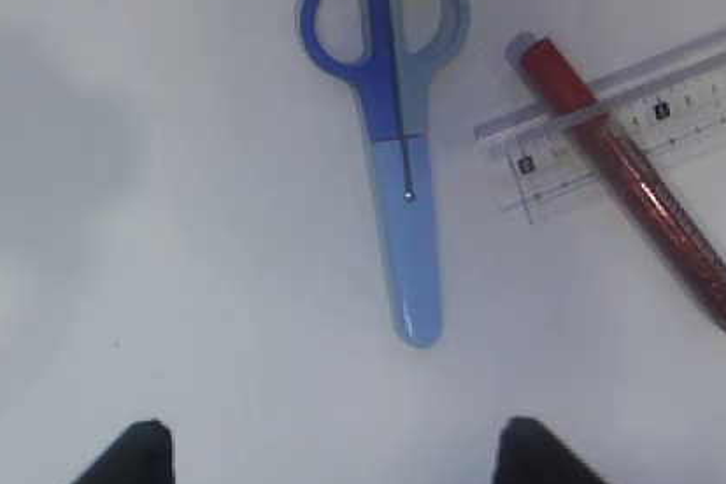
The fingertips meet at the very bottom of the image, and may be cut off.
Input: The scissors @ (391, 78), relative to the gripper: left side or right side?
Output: Right
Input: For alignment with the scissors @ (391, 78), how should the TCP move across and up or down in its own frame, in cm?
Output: Right: 1.9 centimetres, up: 2.7 centimetres
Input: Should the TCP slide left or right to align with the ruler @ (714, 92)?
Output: Right
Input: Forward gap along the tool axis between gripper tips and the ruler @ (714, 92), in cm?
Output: ~18.7 centimetres
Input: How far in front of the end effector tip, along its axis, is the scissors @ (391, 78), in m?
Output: ~0.170 metres
